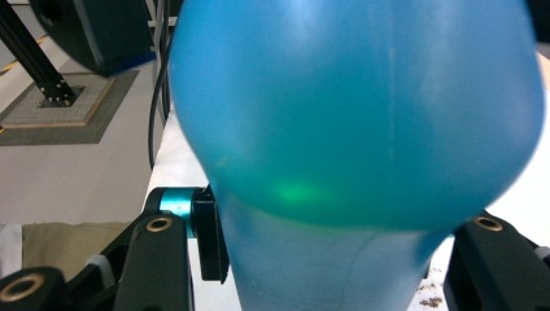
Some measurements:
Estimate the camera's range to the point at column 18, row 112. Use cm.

132.3

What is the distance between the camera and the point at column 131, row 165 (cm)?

114.9

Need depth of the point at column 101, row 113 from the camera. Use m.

1.361

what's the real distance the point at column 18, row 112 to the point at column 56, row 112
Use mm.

178

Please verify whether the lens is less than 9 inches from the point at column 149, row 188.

No.

